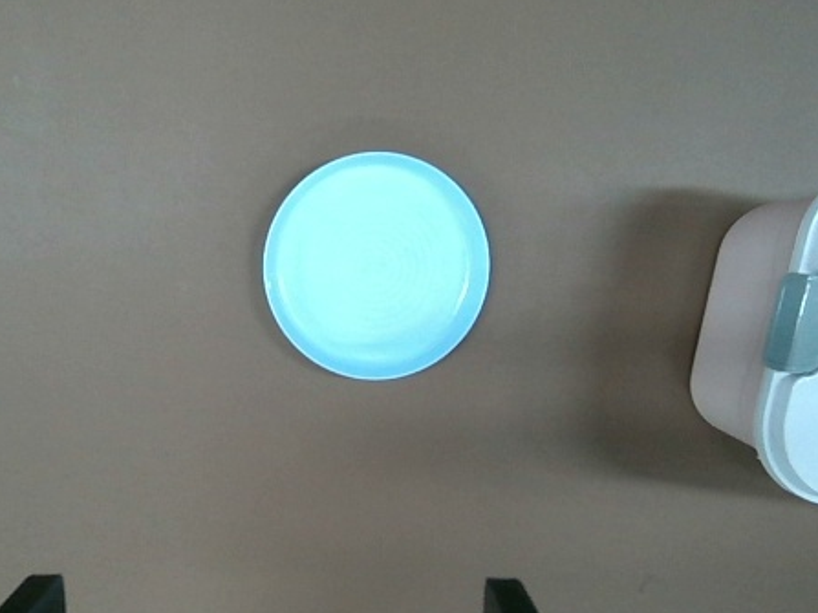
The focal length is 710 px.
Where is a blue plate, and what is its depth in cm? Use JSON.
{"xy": [379, 266], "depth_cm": 59.4}
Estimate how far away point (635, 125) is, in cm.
59.2
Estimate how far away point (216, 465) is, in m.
0.616
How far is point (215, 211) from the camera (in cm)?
58.8
